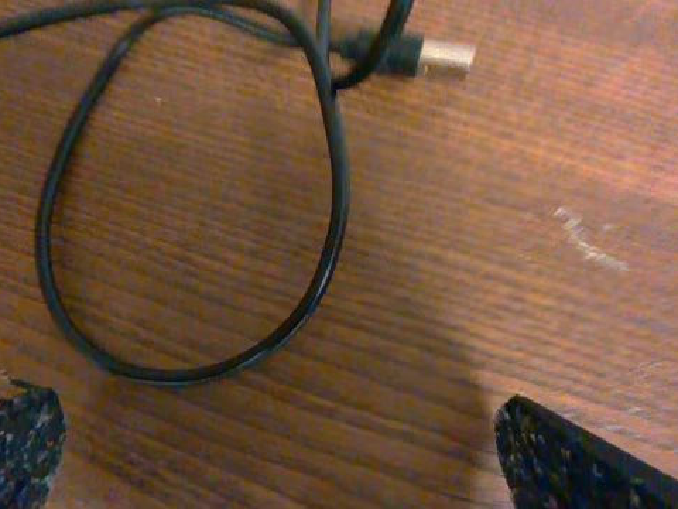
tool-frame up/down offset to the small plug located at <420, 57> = 66 mm up.
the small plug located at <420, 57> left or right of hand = Right.
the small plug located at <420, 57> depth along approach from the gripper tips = 63 mm.
